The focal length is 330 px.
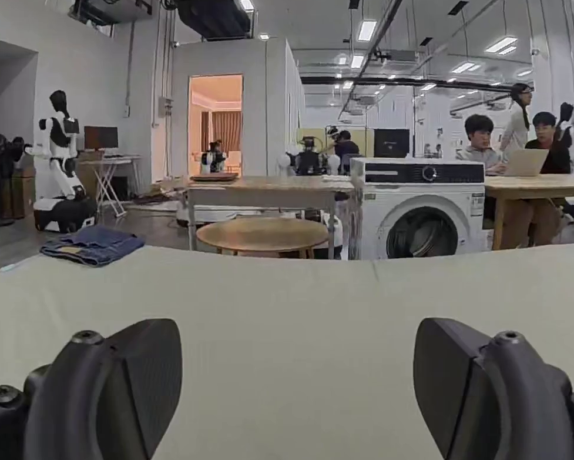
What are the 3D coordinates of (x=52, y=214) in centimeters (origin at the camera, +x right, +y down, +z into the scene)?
(-246.3, -6.6, 298.8)

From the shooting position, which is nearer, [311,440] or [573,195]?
[311,440]

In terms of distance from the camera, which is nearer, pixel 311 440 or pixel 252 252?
pixel 311 440

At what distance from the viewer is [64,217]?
9.921 feet

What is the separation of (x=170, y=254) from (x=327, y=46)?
842.6 centimetres

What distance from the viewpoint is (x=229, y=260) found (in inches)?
38.74

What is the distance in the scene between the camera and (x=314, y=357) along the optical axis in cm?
50.8

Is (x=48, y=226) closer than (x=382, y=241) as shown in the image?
No

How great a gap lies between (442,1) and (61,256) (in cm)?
989.7

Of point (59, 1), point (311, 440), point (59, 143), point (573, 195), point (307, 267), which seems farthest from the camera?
point (59, 1)

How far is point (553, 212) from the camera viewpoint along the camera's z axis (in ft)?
5.489

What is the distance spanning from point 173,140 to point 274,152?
80.48 inches

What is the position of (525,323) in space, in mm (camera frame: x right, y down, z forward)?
(452, 199, 530)

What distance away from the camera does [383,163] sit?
1.387 metres

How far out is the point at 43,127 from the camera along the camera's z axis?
2792mm

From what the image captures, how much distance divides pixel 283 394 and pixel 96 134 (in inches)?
214.17

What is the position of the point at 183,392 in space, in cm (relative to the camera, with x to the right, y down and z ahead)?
(-13.6, 22.2, 41.0)

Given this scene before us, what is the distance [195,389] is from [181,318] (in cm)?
21.6

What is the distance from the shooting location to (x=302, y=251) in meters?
1.675

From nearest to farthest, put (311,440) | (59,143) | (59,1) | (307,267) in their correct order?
(311,440) < (307,267) < (59,143) < (59,1)

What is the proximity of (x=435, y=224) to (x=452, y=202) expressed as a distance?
139 mm

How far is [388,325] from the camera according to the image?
59.9 cm

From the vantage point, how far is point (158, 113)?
5752 mm
